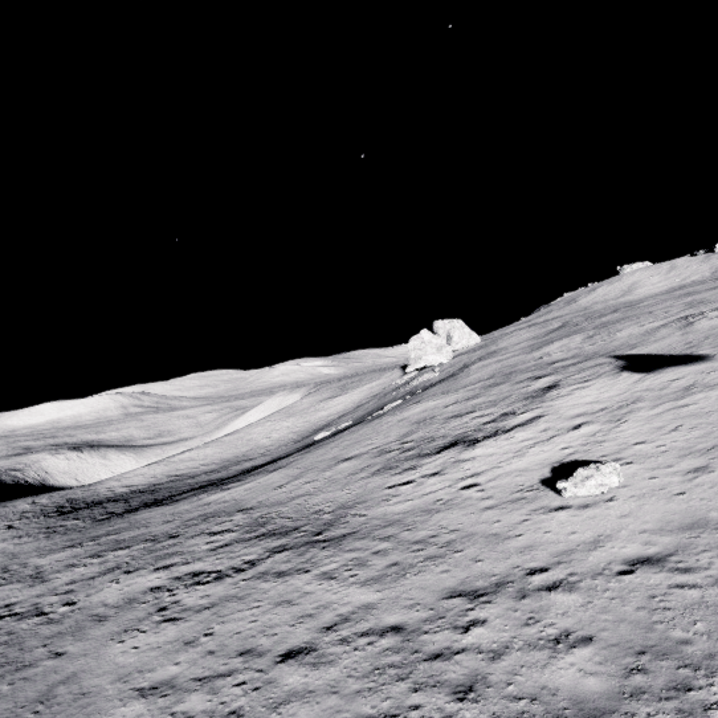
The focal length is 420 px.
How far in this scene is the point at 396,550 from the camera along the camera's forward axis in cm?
1389

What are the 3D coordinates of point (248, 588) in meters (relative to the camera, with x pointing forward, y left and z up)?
(14.35, 3.76, -7.77)

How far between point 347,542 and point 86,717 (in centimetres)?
837

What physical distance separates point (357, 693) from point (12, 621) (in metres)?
16.8

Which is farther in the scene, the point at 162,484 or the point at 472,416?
the point at 162,484

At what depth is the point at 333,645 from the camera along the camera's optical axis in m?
10.3

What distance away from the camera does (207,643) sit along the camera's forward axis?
38.9ft

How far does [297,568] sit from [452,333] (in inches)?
2434

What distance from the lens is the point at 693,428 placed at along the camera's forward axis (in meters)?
15.2

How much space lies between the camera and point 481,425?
76.3ft

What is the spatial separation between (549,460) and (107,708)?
15500mm

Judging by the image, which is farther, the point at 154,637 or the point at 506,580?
the point at 154,637

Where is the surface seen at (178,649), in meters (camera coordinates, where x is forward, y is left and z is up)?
(11.92, 5.10, -8.18)

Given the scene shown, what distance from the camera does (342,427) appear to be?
44.8 m

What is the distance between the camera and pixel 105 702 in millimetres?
10518

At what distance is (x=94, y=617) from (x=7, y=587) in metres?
11.1

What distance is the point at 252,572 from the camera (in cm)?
1548

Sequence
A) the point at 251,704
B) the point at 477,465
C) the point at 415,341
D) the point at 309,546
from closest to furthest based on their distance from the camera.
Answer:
the point at 251,704
the point at 309,546
the point at 477,465
the point at 415,341

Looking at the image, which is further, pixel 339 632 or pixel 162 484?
pixel 162 484

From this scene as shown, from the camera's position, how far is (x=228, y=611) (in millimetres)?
13247

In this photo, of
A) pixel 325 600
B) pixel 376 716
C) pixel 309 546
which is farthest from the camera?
pixel 309 546

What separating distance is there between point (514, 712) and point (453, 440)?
15.5m

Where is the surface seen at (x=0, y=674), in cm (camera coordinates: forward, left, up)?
(1304, 1121, -989)
